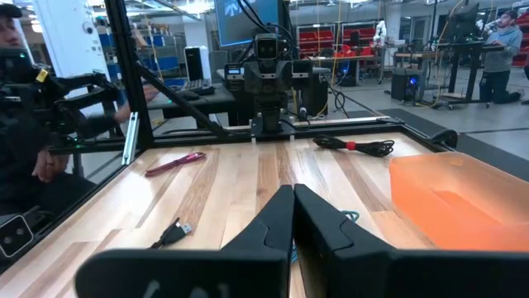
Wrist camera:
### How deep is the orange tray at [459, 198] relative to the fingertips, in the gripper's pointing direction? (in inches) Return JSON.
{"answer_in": 11}

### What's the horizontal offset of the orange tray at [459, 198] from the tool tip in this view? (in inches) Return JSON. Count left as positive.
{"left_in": -12}

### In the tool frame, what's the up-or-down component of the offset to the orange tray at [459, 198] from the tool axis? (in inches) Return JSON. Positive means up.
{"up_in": -7}

